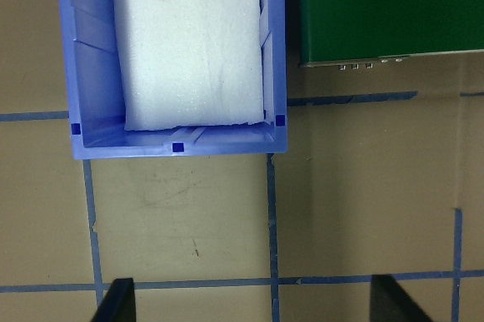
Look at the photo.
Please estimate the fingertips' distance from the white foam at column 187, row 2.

~0.363 m.

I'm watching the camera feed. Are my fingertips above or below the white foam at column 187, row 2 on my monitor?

Below.

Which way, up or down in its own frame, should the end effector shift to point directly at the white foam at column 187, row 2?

Up.

